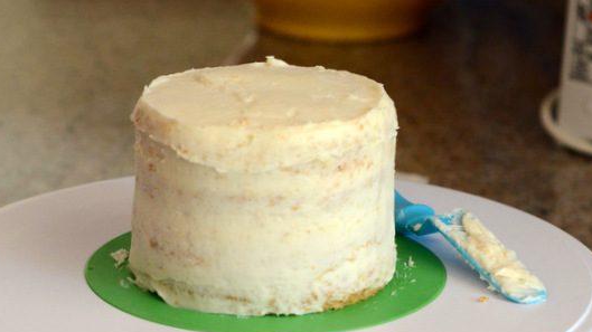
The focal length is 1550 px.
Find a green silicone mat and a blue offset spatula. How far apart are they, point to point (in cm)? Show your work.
Green silicone mat: pixel (367, 313), depth ≈ 68.7 cm
Blue offset spatula: pixel (472, 248), depth ≈ 71.8 cm
Difference in the image plane ≈ 5.9 cm
Depth difference = 71.8 - 68.7 = 3.1 cm
Straight-line distance = √(difference in the image plane² + depth difference²) = √(5.9² + 3.1²) = 6.7 cm
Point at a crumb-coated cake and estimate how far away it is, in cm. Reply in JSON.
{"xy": [263, 188], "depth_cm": 65.9}
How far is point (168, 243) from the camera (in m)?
0.68
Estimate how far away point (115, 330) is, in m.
0.67
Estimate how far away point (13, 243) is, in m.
0.75
